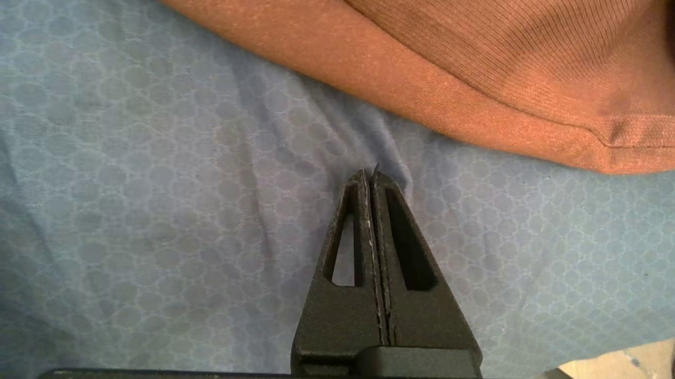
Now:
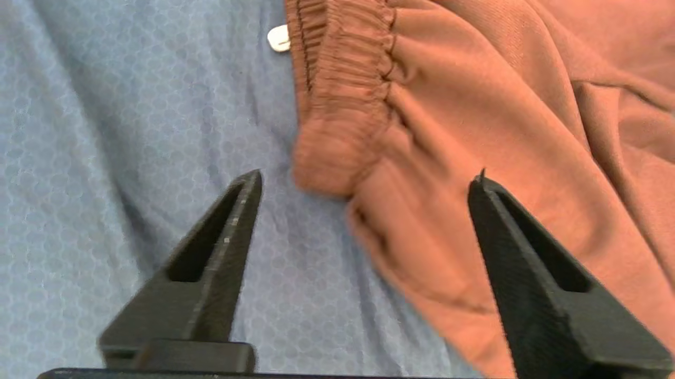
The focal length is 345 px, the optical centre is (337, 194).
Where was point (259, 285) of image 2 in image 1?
[33, 79]
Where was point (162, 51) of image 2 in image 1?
out of view
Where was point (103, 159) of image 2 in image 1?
out of view
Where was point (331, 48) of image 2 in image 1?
out of view
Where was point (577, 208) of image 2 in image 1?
out of view
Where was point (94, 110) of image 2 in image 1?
out of view
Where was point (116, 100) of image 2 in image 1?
out of view
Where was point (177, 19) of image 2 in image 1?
out of view
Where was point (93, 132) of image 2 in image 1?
out of view
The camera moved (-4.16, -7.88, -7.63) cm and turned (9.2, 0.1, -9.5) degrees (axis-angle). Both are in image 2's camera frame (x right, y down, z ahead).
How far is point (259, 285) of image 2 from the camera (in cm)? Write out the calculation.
Match in image 1: (33, 79)
Lens distortion: small
Corrected for the turn = (33, 79) rotated by (-9.2, -0.1, 9.5) degrees = (65, 92)
Disparity in x = 65 − 259 = -194 px
Pixels from centre = 65 − 337 = -272 px
Depth = (focal length × move right − pixels from centre × move ahead) ÷ disparity = (345 × (-4.16) − (-272) × (-7.63)) ÷ (-194) = (-1435.2 − 2075.36) ÷ (-194) = -3510.56 ÷ (-194) = 18.1 cm
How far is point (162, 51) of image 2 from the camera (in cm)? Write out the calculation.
Match in image 1: out of view, so can't triangulate
Depth ≈ 17.3 cm
